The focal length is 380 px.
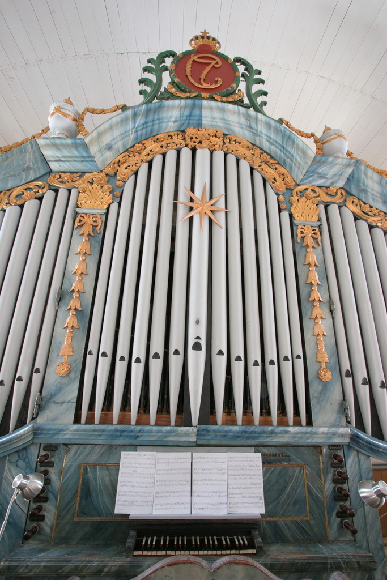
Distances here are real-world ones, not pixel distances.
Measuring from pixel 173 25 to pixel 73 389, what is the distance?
599cm

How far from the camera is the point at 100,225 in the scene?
13.9ft

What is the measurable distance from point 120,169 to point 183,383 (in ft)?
8.80

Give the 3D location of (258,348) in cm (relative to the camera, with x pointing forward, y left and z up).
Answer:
(369, -62, -56)

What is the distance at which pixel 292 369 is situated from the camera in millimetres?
3760

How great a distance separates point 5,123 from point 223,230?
519cm

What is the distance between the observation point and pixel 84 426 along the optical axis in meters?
3.27

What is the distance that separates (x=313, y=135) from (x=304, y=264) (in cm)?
193

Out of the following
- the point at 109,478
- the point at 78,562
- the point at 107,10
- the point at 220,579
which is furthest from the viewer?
the point at 107,10

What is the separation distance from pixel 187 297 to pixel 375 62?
5.41m

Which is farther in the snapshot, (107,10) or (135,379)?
(107,10)

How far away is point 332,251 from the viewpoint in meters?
4.58

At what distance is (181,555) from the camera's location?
85.3 inches

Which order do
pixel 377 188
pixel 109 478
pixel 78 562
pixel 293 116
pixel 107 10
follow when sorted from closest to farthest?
pixel 78 562 < pixel 109 478 < pixel 377 188 < pixel 107 10 < pixel 293 116

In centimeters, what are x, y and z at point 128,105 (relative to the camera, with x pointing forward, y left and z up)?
(719, 123, 348)

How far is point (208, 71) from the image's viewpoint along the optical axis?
520 centimetres

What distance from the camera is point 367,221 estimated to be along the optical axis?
475cm

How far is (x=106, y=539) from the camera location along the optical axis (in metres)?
3.02

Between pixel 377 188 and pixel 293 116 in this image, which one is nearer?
pixel 377 188

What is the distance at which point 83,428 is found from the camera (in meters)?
3.27

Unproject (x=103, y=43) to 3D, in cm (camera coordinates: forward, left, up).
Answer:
(635, 149, 409)

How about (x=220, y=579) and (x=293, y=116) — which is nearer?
(x=220, y=579)

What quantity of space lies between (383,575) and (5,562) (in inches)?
113
